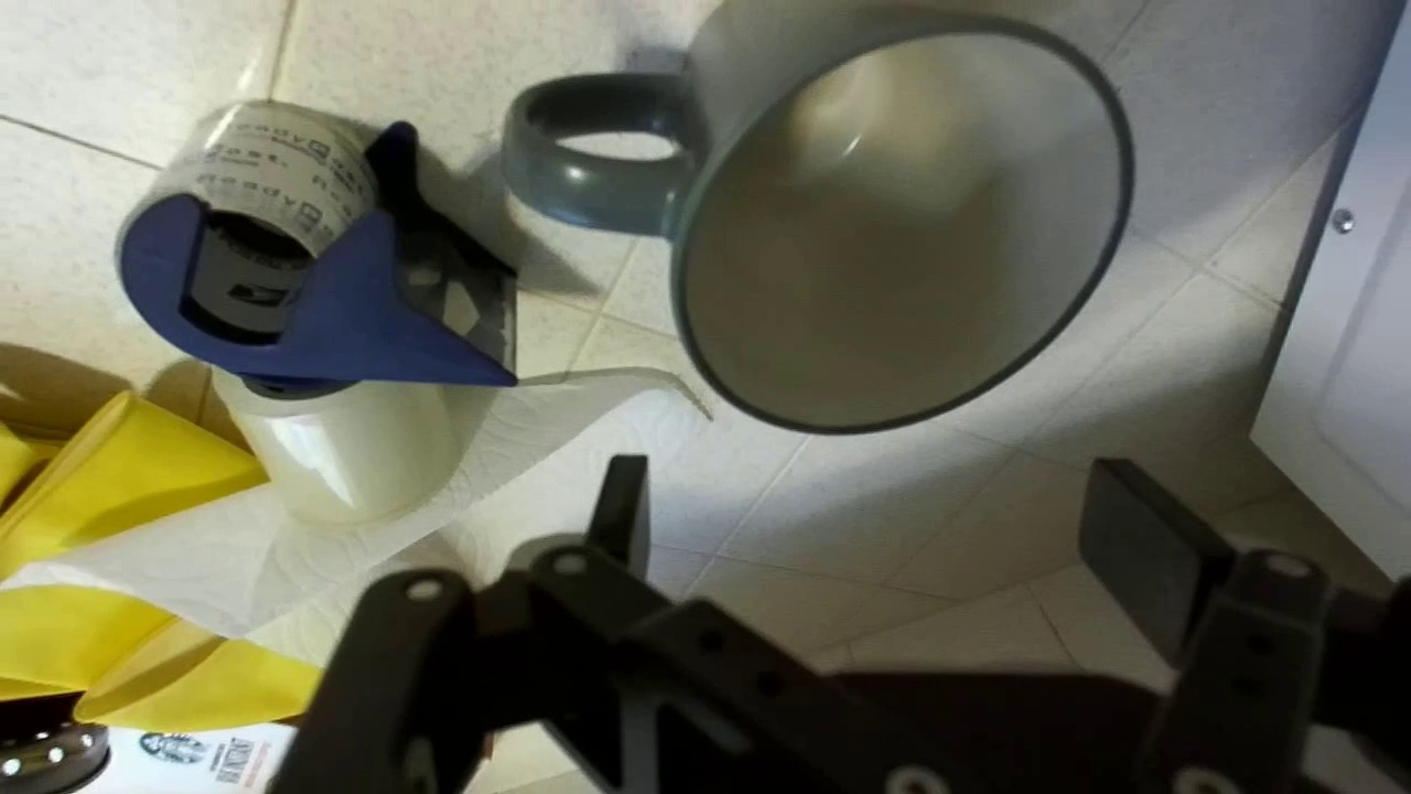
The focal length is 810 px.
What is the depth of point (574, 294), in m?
0.274
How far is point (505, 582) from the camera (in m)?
0.119
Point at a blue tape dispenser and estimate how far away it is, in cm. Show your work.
Location: (353, 302)
Endpoints: (117, 246), (478, 242)
Size in the image = √((478 - 117)² + (246 - 242)²) = 361 px
Physical size ≈ 9.4 cm
Depth = focal length · physical size / size in the image = 810 · 9.4 / 361 = 21.1 cm
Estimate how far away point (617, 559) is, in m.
0.123
